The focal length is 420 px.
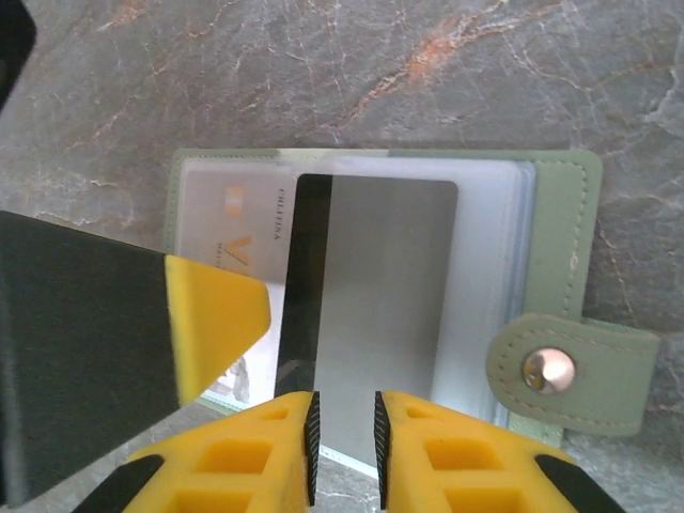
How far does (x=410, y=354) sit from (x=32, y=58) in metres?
0.284

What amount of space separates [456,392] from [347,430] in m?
0.039

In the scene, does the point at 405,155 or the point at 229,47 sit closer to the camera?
the point at 405,155

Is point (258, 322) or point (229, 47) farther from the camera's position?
point (229, 47)

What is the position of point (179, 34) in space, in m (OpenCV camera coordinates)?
(-0.074, -0.097, 0.184)

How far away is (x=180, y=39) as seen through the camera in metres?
0.184

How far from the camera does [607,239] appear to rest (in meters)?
0.104

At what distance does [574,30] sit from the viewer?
10.7cm

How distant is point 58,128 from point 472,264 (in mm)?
244

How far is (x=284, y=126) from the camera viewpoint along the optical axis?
6.08 inches

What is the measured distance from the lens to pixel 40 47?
0.804ft

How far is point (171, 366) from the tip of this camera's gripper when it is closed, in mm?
41

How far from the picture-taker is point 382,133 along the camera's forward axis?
0.135m

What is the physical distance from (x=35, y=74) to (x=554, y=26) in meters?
0.282

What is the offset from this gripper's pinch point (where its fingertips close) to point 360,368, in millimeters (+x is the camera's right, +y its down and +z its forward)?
(4, 1, 38)

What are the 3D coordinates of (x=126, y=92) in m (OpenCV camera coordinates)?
(-0.108, -0.079, 0.203)

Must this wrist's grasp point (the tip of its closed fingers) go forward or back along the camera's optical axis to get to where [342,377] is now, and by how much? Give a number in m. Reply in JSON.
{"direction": "forward", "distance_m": 0.041}

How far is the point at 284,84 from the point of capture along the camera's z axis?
0.155 meters

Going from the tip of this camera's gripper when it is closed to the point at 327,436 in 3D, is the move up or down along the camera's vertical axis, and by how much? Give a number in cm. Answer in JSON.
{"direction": "down", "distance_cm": 2.6}

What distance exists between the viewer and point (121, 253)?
8.9 centimetres

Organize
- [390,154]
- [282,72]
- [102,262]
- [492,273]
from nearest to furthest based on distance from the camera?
[102,262], [492,273], [390,154], [282,72]

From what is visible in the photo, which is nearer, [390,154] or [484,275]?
[484,275]

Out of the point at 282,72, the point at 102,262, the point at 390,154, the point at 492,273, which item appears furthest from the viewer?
the point at 282,72

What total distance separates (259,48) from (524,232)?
121 millimetres

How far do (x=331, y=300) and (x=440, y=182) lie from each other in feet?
0.167

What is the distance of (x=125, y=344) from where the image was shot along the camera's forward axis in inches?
3.51

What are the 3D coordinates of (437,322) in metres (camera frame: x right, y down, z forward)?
(0.026, 0.020, 0.119)
